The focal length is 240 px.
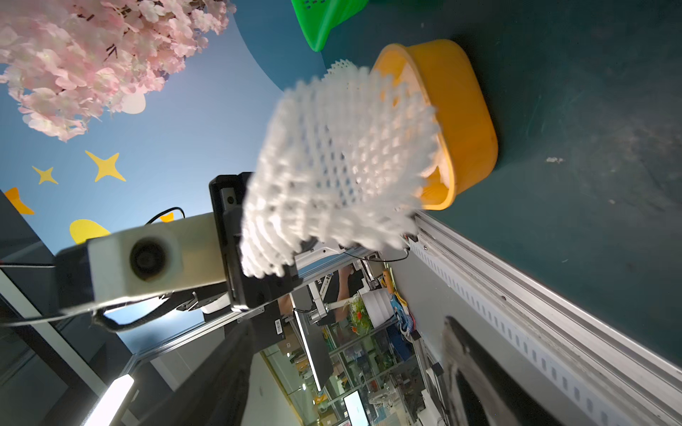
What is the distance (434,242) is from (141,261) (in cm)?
42.2

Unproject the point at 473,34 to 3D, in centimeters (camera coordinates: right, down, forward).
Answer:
(11.8, -13.8, 21.4)

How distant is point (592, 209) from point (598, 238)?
2.3cm

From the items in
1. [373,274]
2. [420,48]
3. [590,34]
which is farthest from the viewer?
[373,274]

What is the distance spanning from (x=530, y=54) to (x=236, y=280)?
0.262 metres

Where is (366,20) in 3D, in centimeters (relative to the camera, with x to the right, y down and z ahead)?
(4.0, -26.8, 38.4)

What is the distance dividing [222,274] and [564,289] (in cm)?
29.9

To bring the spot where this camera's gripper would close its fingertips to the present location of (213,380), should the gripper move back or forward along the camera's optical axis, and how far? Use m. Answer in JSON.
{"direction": "back", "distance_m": 0.020}

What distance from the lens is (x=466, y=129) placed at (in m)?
0.212

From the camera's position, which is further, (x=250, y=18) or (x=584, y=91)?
(x=250, y=18)

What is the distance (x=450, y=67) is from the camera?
0.696ft

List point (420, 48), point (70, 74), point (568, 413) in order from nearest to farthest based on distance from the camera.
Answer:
point (420, 48) < point (568, 413) < point (70, 74)

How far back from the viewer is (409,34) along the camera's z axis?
11.64 inches

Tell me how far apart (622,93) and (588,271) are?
0.132m

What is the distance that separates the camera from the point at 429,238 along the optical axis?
456 mm

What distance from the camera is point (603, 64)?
142 mm

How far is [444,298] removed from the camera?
1.594 feet

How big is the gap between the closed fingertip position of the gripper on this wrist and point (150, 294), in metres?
0.114

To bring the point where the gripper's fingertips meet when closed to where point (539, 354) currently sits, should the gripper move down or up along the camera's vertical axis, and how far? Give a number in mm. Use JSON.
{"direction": "down", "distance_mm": 120}

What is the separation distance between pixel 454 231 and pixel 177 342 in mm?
989

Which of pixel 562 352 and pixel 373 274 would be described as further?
pixel 373 274

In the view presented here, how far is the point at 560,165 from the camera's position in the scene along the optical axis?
0.186m

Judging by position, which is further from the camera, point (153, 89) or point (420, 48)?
point (153, 89)

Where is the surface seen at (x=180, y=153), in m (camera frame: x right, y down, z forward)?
(-0.490, -0.129, 0.725)

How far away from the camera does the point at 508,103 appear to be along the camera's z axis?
0.208m

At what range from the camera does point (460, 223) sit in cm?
33.9

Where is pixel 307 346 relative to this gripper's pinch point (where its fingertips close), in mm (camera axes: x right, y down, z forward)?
(-138, 496, 859)
